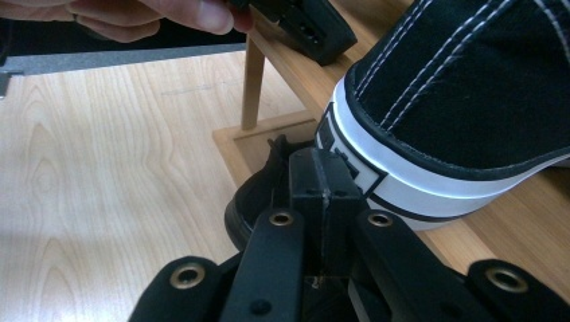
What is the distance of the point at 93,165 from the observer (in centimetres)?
31.5

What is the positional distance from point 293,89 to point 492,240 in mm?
115

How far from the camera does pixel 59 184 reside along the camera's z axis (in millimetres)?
295

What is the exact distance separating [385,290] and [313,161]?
0.053 meters

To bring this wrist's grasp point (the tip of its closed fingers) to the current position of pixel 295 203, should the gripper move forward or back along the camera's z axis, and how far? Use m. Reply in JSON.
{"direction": "back", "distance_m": 0.031}

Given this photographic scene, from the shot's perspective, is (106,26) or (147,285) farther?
(147,285)

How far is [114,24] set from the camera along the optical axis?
5.99 inches

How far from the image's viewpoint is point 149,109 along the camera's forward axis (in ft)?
1.251

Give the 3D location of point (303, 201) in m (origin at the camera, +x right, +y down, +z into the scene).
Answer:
(0.005, 0.011, 0.081)

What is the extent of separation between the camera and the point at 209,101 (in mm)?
411

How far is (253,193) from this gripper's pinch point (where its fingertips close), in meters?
0.135

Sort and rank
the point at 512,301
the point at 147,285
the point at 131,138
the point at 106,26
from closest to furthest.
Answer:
the point at 512,301 < the point at 106,26 < the point at 147,285 < the point at 131,138

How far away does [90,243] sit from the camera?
0.872ft

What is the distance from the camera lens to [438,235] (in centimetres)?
11.2

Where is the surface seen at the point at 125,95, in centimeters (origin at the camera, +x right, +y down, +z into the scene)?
(-21.2, -8.7, 38.8)

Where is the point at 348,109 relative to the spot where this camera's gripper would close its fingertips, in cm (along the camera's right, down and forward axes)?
(1.7, -2.7, 0.6)

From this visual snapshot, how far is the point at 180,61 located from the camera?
0.456 metres

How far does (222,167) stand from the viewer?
0.345 metres

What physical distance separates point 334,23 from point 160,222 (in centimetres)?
24.3

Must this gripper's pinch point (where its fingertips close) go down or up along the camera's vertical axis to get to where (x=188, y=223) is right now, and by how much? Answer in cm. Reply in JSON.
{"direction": "down", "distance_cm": 5.7}

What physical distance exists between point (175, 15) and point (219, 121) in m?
0.264

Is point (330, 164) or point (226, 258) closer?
point (330, 164)

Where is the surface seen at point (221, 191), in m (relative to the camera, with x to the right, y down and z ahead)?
(-0.070, 0.034, 0.324)

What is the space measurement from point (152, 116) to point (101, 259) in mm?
186

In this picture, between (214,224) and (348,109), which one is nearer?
(348,109)

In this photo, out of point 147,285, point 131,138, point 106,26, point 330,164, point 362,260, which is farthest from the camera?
point 131,138

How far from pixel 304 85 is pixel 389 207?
0.248 feet
